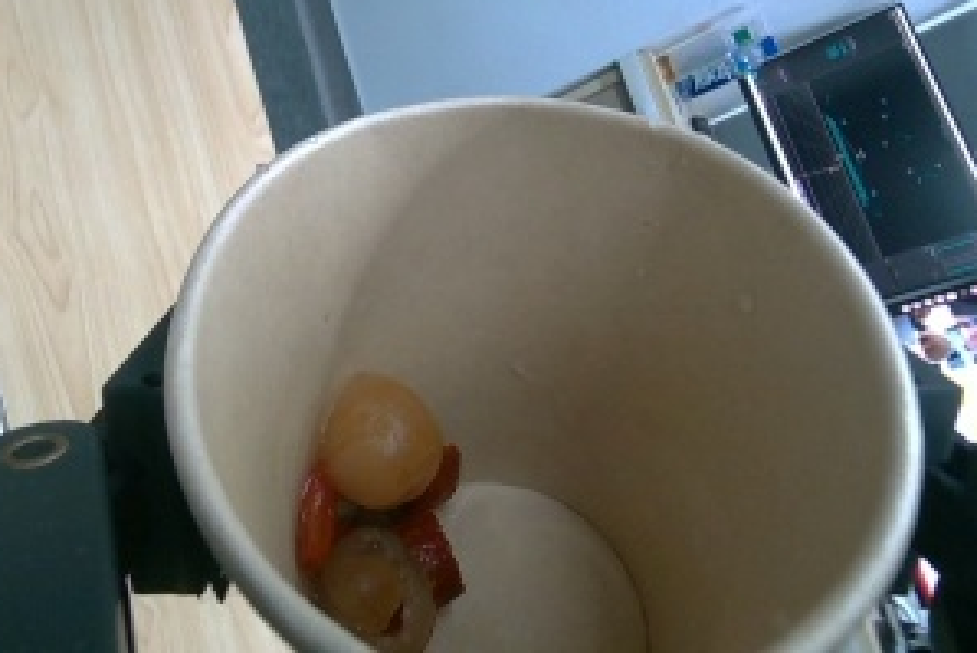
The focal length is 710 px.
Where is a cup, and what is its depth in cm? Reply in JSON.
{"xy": [529, 254], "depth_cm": 11.4}
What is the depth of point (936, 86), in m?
1.531
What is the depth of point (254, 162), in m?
0.489
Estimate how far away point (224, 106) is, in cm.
48.3
